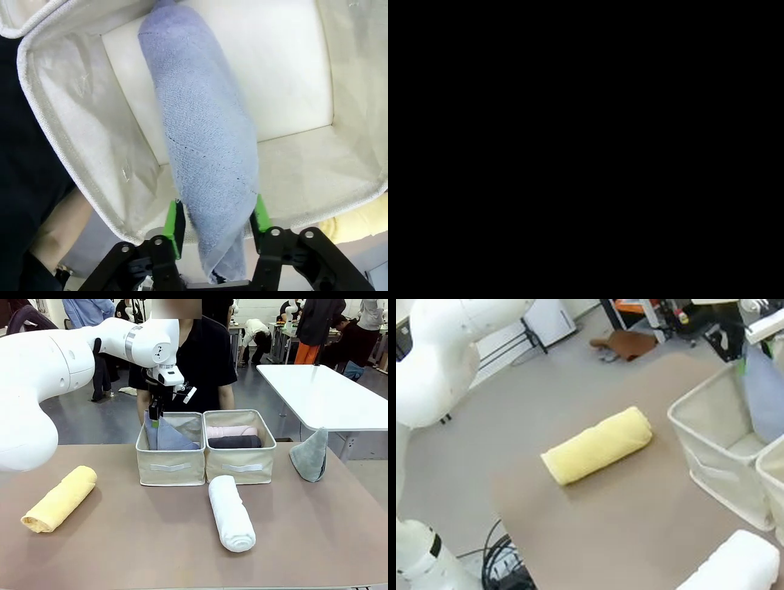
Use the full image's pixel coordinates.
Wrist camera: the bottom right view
Along its longest axis, the yellow roll near (597,444) measures 0.214 m.
The yellow roll near (597,444) is roughly 0.083 m across.
The depth at the yellow roll near (597,444) is 0.969 m.
